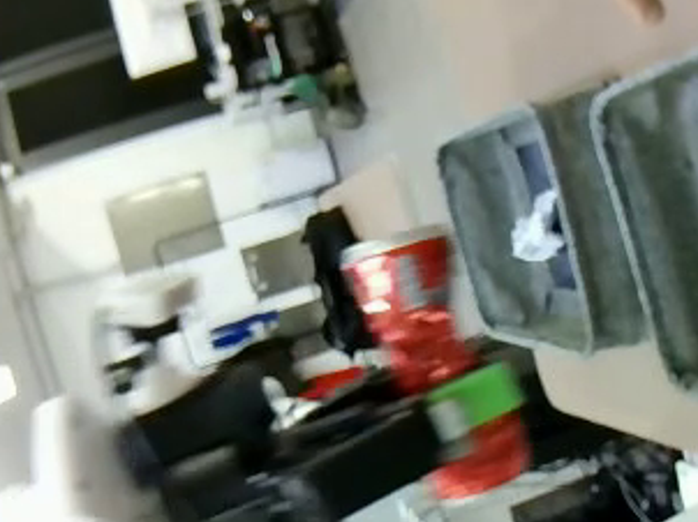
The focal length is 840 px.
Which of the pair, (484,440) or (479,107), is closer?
(484,440)

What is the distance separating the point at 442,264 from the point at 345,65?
4.721 meters

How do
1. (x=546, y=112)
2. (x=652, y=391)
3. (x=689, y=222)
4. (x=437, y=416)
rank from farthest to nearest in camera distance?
(x=652, y=391)
(x=546, y=112)
(x=689, y=222)
(x=437, y=416)

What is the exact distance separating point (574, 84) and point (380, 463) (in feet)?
1.683

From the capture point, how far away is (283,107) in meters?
5.264

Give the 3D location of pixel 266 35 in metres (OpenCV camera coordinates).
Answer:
(-0.505, -1.344, 4.954)

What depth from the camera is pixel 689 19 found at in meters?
0.555

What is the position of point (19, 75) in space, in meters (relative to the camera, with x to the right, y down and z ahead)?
(-2.259, -1.305, 5.457)

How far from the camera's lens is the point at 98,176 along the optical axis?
5.557 metres

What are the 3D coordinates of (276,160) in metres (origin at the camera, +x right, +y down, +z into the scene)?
(-0.488, -0.668, 5.614)

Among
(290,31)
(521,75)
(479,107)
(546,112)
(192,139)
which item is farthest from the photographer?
(192,139)

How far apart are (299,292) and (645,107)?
506.3cm

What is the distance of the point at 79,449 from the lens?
35.5 cm

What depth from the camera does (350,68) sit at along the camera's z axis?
495.0 centimetres

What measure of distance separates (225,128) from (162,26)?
2.733ft

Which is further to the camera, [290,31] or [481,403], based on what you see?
[290,31]

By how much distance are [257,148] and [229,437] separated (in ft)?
17.423

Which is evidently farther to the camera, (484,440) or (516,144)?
(516,144)

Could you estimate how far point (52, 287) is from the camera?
5.572m

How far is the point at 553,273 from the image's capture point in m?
0.915

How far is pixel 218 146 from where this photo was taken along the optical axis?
5.595 m

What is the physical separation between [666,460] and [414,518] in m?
0.820

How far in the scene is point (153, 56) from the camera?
5.129 meters
